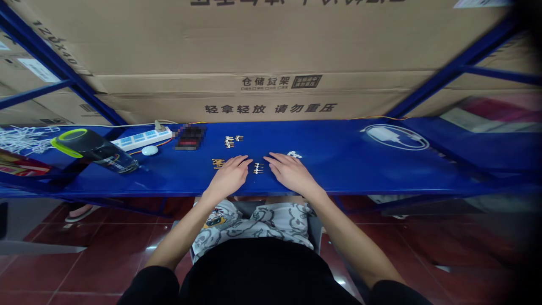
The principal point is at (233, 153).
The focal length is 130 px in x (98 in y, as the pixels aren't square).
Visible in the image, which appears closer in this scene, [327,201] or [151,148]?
[327,201]

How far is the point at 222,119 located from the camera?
56.6 cm

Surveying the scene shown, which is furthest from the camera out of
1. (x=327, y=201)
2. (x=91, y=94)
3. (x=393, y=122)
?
(x=393, y=122)

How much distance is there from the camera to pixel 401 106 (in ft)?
1.677

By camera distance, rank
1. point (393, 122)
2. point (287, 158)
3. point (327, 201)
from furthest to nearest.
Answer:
point (393, 122) > point (287, 158) > point (327, 201)

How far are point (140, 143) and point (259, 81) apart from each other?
47.7cm

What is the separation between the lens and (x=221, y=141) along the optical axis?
20.00 inches

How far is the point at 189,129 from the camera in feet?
1.810

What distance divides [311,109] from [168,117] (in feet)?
1.886

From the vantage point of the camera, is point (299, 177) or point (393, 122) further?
point (393, 122)

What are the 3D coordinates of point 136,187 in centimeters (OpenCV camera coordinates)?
(-30.0, 13.8, 41.3)

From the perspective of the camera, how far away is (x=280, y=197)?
554mm

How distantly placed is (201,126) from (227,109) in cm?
14.3

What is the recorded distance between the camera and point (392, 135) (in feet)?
1.503

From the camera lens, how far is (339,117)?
0.564 metres

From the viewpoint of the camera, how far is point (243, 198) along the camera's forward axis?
0.911 metres

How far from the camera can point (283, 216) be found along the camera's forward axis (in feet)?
1.611

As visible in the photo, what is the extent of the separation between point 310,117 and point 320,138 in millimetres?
125

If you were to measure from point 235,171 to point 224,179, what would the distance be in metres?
0.038

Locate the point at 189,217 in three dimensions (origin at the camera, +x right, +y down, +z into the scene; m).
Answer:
(-0.100, 0.193, 0.303)

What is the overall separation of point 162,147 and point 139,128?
229 millimetres

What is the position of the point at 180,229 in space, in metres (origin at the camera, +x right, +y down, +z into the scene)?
(-0.116, 0.222, 0.295)

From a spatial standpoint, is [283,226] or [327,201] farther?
[283,226]
